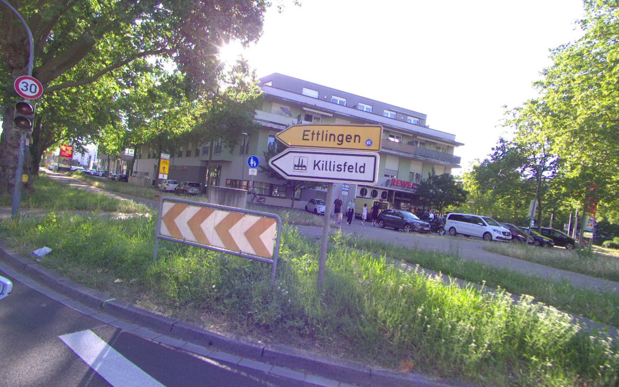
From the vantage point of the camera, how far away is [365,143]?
37002 millimetres

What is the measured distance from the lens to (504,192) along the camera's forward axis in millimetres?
27937

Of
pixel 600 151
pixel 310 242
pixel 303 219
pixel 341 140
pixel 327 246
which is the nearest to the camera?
pixel 327 246

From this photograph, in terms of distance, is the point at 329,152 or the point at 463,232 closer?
the point at 329,152

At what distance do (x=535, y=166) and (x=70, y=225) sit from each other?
31.9 m

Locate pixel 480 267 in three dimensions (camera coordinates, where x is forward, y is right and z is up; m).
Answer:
(7.99, 4.26, -1.58)

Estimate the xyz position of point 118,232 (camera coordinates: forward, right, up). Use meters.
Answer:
(6.23, -3.76, -0.56)

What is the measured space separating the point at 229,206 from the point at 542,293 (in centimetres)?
821

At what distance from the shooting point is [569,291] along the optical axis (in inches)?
262

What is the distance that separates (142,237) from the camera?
243 inches

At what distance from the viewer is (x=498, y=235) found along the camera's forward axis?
23.1m

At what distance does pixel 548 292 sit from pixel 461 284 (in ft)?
5.36

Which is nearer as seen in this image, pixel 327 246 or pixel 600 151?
pixel 327 246

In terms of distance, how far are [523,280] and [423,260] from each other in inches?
89.9

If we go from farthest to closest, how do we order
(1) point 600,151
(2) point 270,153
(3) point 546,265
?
(2) point 270,153 → (1) point 600,151 → (3) point 546,265

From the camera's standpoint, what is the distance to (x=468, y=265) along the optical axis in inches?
326

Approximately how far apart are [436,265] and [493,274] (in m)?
1.35

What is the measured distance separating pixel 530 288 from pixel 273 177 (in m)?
25.6

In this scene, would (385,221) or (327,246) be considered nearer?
(327,246)

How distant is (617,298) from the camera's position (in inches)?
258

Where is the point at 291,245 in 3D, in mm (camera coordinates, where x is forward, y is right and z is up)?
(6511, -402, -850)

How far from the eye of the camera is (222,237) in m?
4.55

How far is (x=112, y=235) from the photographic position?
577cm
